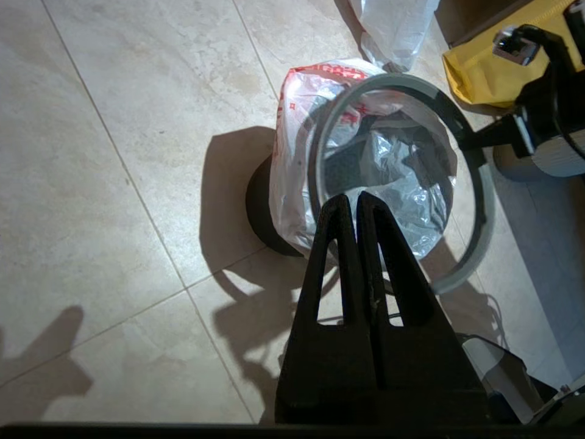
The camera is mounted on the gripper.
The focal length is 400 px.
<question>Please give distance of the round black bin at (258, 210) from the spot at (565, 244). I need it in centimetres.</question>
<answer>95.8 centimetres</answer>
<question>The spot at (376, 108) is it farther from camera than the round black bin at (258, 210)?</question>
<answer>no</answer>
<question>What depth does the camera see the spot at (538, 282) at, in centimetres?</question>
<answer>102.8 centimetres</answer>
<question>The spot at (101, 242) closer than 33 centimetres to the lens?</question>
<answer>no</answer>
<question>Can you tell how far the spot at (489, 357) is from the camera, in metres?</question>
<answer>0.577 metres</answer>
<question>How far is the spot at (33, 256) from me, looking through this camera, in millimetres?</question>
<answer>583 millimetres</answer>
